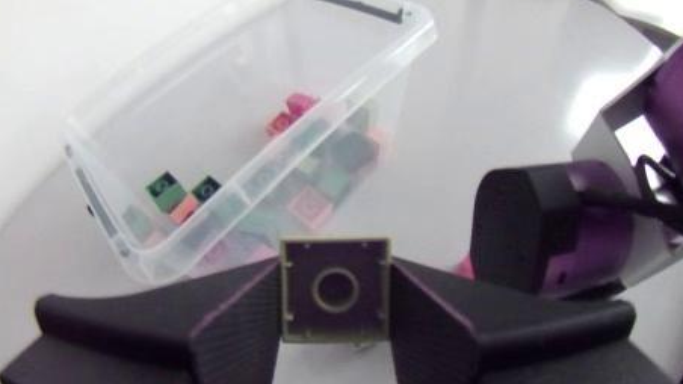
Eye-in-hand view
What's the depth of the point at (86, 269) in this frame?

around 32.8cm

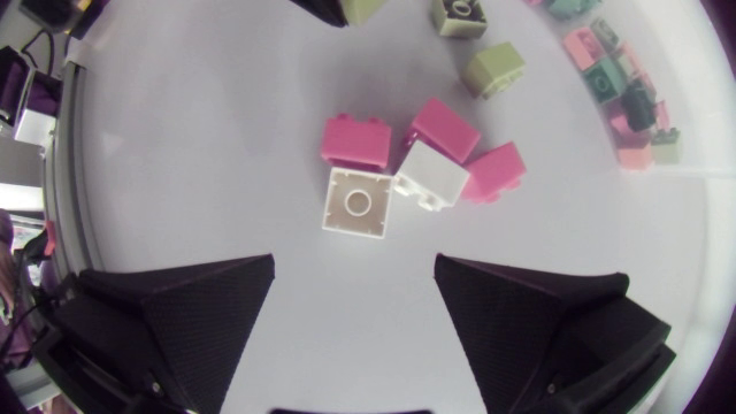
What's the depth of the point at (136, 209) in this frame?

around 15.9cm

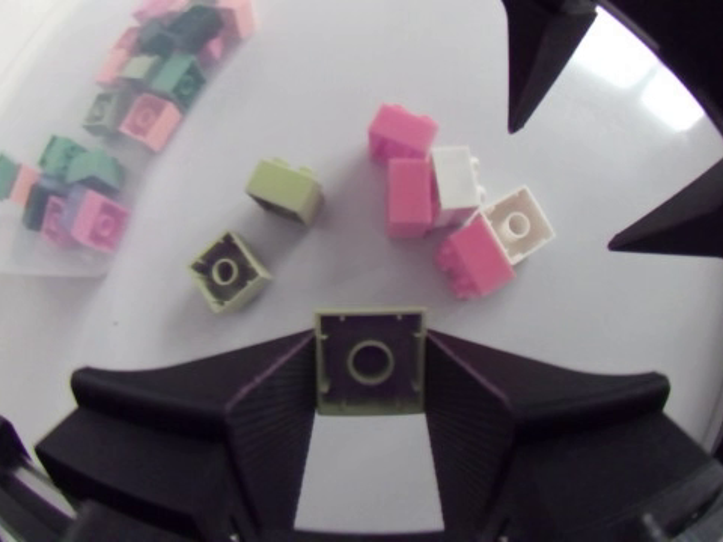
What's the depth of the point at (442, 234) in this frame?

around 18.1cm

